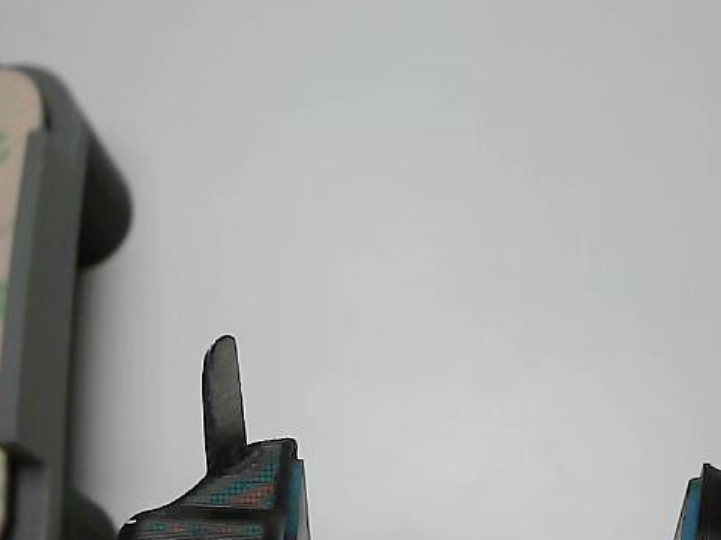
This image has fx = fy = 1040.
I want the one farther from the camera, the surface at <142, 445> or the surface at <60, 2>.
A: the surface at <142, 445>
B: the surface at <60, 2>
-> B
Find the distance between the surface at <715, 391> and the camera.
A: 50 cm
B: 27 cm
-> B
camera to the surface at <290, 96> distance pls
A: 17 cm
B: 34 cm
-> B
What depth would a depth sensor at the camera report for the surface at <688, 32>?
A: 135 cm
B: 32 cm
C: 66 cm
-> B
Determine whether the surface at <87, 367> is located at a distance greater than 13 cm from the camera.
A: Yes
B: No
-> A
